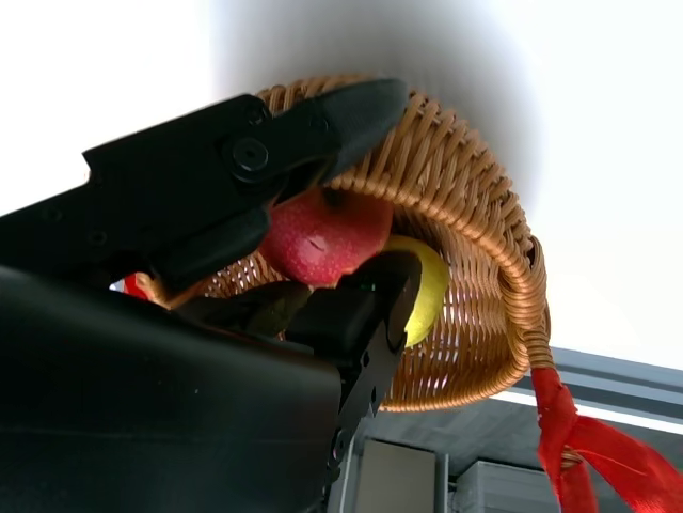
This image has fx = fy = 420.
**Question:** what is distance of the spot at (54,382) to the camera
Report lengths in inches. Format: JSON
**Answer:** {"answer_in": 2.0}

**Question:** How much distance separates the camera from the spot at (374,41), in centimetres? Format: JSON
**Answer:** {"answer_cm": 17.2}

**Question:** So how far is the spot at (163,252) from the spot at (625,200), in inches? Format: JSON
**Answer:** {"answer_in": 8.6}

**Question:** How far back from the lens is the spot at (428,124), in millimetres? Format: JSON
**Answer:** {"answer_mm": 126}

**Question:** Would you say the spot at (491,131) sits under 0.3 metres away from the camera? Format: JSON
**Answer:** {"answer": true}

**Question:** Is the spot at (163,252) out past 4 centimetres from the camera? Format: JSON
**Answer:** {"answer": true}

